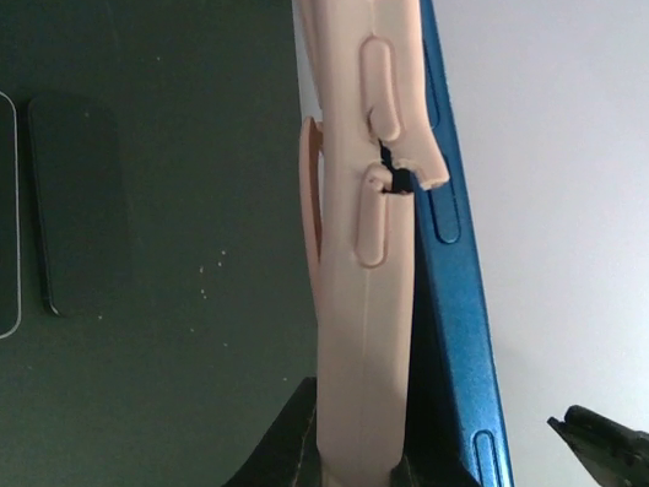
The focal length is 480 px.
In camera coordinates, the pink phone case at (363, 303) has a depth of 59 mm.
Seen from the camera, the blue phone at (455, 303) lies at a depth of 64 mm.
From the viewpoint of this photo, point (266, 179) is 595 mm away.
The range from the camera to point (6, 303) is 299 mm.
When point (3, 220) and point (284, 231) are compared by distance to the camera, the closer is point (3, 220).
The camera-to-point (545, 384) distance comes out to 659 mm.
